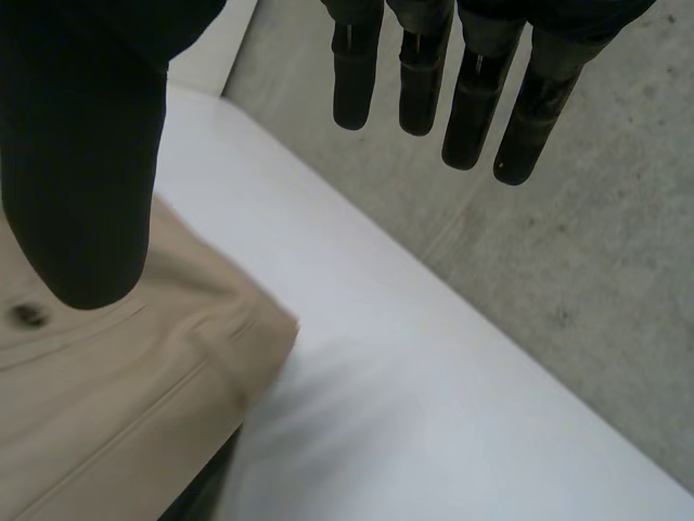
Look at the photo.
> Does the spot at (x=475, y=465) fall at a range of less than 0.7 m from the camera?
yes
> Depth check: is the spot at (x=349, y=480) in front of the spot at (x=292, y=283) from the camera's point of view?
yes
> Next: the spot at (x=371, y=114) or the spot at (x=681, y=272), which is closer to the camera? Reply in plain English.
The spot at (x=681, y=272) is the nearer one.
